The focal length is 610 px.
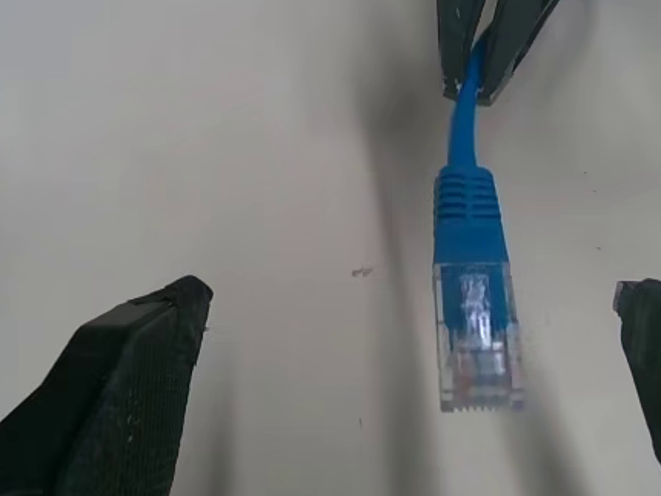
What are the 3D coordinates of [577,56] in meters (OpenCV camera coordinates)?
(0.089, -0.069, 0.213)

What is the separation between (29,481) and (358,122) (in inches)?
6.88

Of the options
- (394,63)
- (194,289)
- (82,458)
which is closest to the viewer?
(82,458)

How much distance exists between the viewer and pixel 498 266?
0.310ft

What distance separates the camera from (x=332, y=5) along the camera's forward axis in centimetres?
26.0

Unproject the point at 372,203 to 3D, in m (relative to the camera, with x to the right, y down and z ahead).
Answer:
(0.014, -0.014, 0.192)

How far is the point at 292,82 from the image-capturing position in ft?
0.767

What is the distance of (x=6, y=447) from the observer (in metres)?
0.062

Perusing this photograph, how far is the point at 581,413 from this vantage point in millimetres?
141

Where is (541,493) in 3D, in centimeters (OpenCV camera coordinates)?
(4.7, 5.5, 13.3)

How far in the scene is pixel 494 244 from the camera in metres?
0.096

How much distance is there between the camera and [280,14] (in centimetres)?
26.3

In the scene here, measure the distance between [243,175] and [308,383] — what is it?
81mm

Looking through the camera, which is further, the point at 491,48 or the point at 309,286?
the point at 309,286

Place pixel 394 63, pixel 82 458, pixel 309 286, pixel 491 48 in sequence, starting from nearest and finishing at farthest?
pixel 82 458 < pixel 491 48 < pixel 309 286 < pixel 394 63

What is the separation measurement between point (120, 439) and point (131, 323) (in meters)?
0.015

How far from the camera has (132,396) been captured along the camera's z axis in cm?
7.3

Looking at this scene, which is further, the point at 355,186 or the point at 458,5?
the point at 355,186

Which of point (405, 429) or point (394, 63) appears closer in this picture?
point (405, 429)

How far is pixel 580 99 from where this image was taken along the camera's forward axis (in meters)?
0.200

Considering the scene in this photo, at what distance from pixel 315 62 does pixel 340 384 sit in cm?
13.5

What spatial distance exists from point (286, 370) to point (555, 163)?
4.07 inches

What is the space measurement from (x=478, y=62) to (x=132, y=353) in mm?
95
